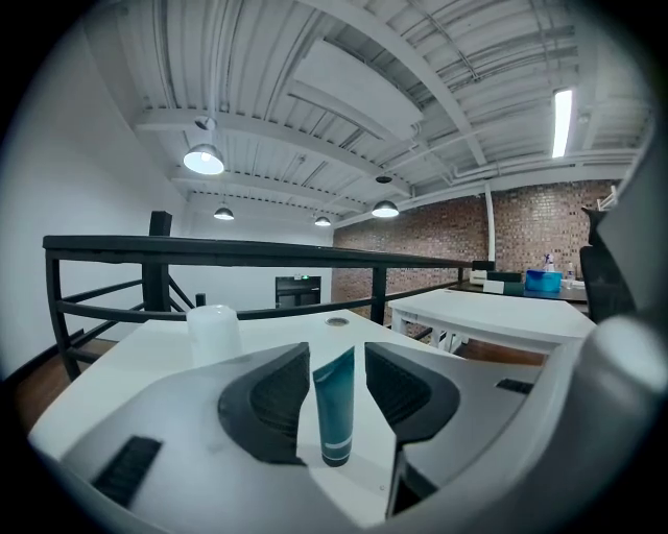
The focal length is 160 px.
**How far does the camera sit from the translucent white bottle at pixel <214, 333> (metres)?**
approximately 0.066 m

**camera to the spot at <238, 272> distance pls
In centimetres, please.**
approximately 460.8 cm

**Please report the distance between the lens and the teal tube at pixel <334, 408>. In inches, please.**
approximately 3.8 in

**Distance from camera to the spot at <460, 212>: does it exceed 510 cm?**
no

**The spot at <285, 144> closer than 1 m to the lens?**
no

